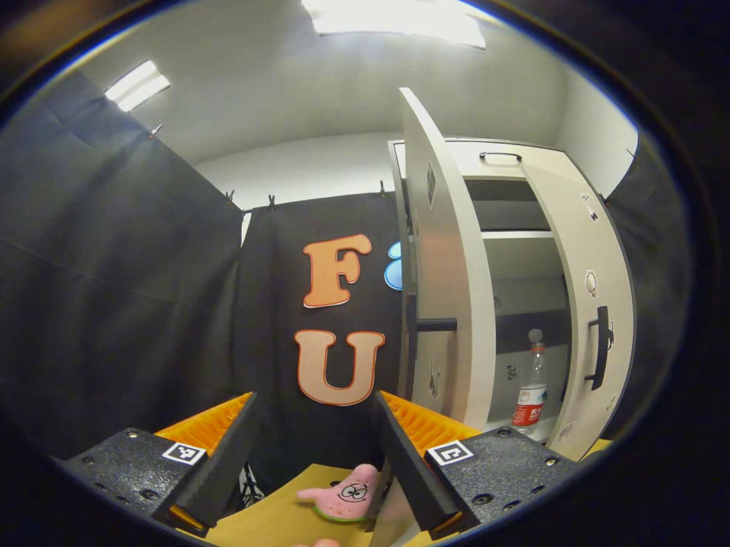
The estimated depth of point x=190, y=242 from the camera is 64.5 centimetres.
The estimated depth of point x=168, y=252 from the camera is 53.7 centimetres.
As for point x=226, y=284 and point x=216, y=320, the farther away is point x=226, y=284.
